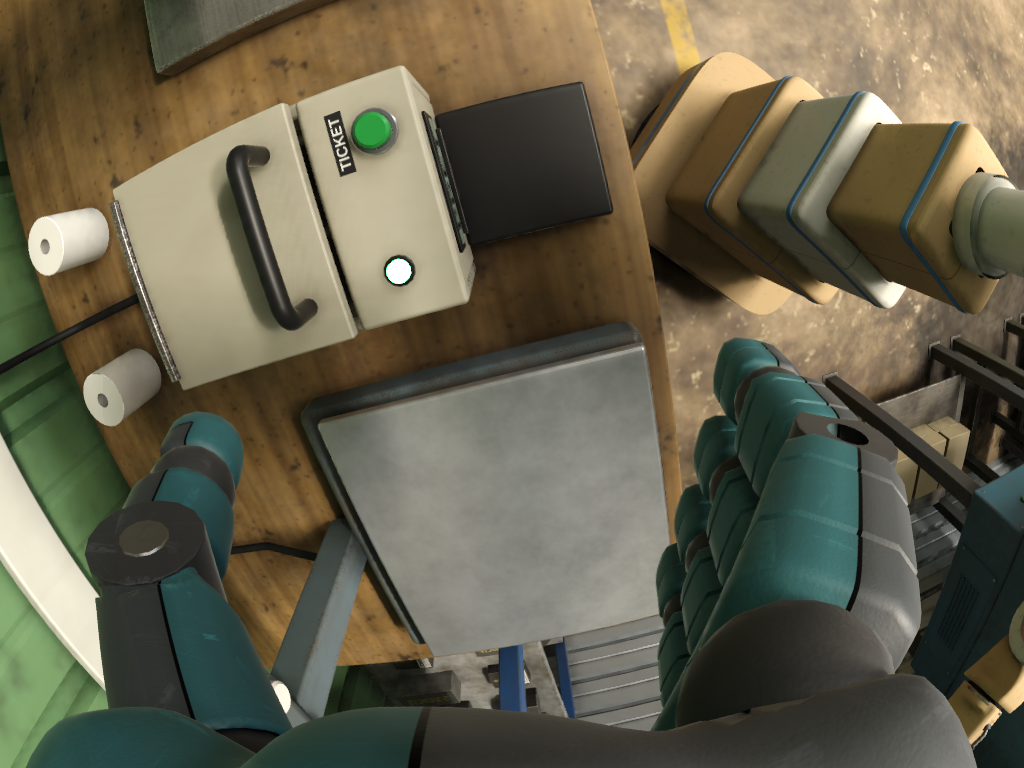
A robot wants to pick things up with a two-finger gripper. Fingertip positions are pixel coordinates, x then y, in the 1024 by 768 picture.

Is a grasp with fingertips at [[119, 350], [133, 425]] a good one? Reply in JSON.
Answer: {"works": true}

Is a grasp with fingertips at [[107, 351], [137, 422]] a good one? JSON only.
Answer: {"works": true}

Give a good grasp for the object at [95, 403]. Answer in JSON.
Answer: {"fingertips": [[101, 356], [138, 419]]}

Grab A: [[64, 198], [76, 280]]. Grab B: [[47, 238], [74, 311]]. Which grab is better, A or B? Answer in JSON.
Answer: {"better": "A", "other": "finger_hits_object"}

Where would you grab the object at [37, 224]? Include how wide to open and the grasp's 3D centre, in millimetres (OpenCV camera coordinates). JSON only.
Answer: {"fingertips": [[60, 204], [71, 277]], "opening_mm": 79, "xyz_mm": [-459, -147, 381]}

